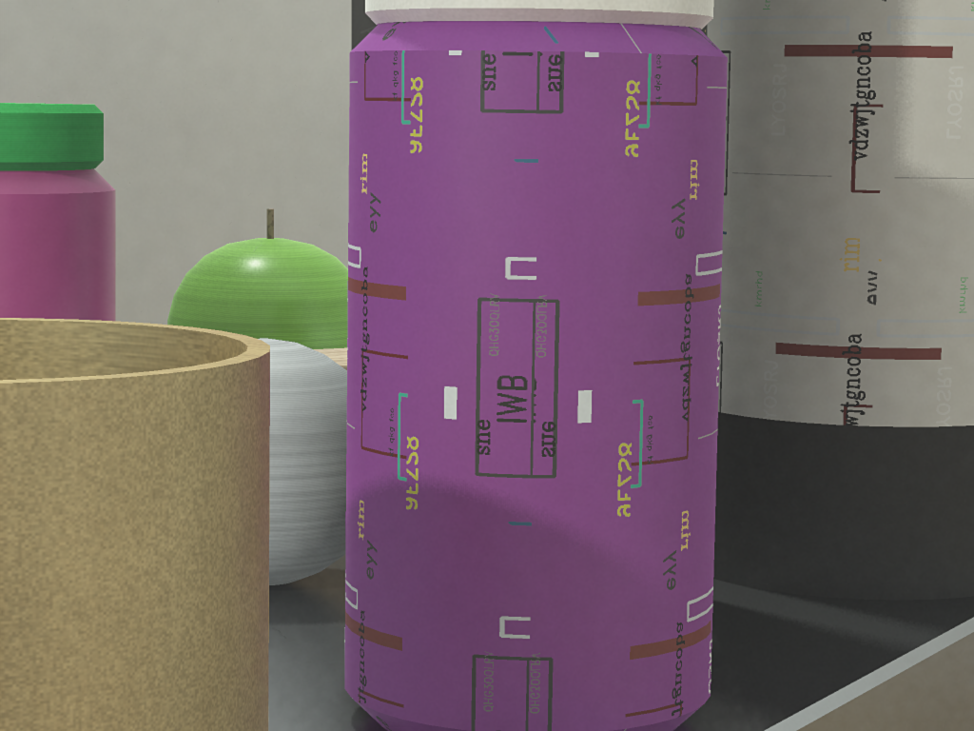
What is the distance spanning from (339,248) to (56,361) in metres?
3.56

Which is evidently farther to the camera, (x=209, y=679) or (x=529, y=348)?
(x=529, y=348)

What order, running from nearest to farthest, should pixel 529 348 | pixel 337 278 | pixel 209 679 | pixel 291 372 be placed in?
pixel 209 679
pixel 529 348
pixel 291 372
pixel 337 278

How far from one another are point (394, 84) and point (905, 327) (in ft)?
0.58

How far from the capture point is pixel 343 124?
12.661ft

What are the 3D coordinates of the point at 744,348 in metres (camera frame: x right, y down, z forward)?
(0.060, -0.004, 0.531)

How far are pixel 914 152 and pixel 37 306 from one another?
0.655 ft

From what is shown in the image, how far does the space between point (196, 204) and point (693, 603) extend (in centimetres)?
355.6

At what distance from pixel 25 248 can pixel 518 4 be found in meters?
0.18

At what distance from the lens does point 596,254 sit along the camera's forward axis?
1.239 ft

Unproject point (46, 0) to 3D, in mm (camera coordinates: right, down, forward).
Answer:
(-749, -620, 3887)

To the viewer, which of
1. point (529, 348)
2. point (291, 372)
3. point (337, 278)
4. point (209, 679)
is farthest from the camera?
point (337, 278)

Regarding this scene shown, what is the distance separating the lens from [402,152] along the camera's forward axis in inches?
15.09

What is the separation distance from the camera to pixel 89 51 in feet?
12.76

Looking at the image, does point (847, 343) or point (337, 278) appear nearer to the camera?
point (847, 343)

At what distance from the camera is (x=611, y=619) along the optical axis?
0.39 meters

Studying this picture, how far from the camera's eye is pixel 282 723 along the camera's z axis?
41.2cm

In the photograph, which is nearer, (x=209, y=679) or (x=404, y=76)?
(x=209, y=679)

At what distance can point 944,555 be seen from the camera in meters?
0.52

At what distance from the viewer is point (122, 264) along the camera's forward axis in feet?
12.88

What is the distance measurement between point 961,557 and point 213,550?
0.28 m

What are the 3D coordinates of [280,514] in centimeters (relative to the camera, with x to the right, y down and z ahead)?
(-4.5, 3.3, 50.2)

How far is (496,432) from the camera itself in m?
0.38
